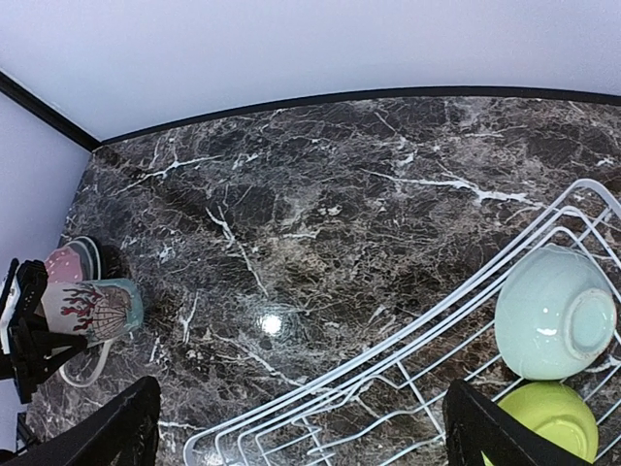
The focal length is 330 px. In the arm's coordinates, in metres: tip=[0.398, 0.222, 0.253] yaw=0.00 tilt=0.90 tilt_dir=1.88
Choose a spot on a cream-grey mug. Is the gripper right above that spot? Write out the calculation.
Cream-grey mug: pixel (94, 308)
Going straight down, the gripper lands at: (392, 374)
Gap right in the image ≈ -0.315 m
Gap up in the image ≈ 0.060 m
Image right, in the arm's axes = (cos(yaw), sin(yaw)) = (cos(0.00), sin(0.00)) = (1.000, 0.000)
Image up, in the arm's axes = (-sin(yaw), cos(yaw)) = (0.000, 1.000)
Move = gap right × image right + gap up × image up = -0.315 × (1.000, 0.000) + 0.060 × (0.000, 1.000) = (-0.315, 0.060) m
Goal = tip + move = (0.398, 0.222) + (-0.315, 0.060) = (0.083, 0.282) m
Distance to move = √((-0.315)² + 0.060²) = 0.321 m
Lined up (within 0.02 m)? 0.321 ≥ 0.02, so no
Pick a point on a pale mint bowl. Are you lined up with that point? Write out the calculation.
Pale mint bowl: pixel (551, 325)
Going straight down, the gripper lands at: (392, 374)
Gap right in the image ≈ 0.133 m
Gap up in the image ≈ 0.023 m
Image right, in the arm's axes = (cos(yaw), sin(yaw)) = (cos(0.00), sin(0.00)) = (1.000, 0.000)
Image up, in the arm's axes = (-sin(yaw), cos(yaw)) = (0.000, 1.000)
Move = gap right × image right + gap up × image up = 0.133 × (1.000, 0.000) + 0.023 × (0.000, 1.000) = (0.133, 0.023) m
Goal = tip + move = (0.398, 0.222) + (0.133, 0.023) = (0.531, 0.245) m
Distance to move = √(0.133² + 0.023²) = 0.135 m
Lined up (within 0.02 m)? 0.135 ≥ 0.02, so no
